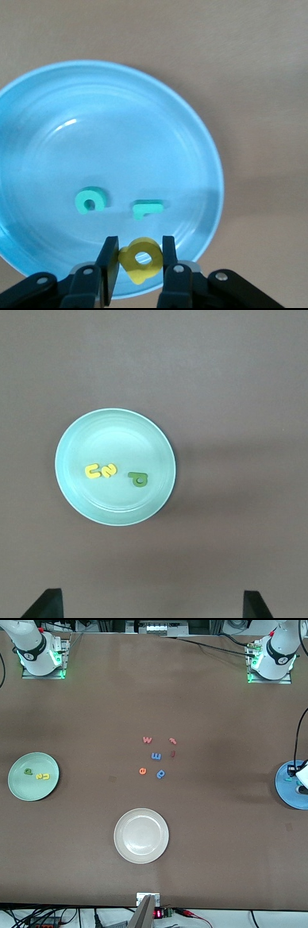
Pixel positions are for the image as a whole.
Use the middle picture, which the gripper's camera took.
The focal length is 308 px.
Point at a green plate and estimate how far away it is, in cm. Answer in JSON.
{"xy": [112, 438], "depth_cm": 51.4}
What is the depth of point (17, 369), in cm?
49.1
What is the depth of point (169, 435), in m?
0.517
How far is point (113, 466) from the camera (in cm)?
52.4
